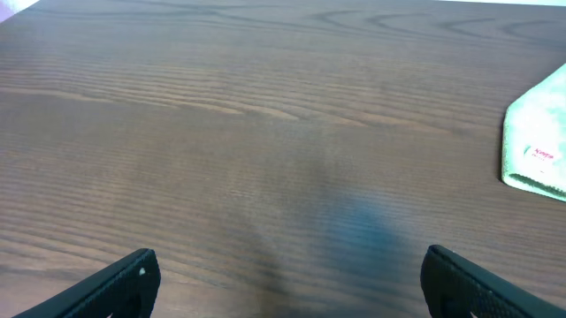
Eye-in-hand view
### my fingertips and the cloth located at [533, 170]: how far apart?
About 28.5 centimetres

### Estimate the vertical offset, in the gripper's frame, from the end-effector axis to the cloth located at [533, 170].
Down: 5.3 centimetres

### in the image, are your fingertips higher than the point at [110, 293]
Yes

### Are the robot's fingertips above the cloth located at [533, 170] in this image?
No

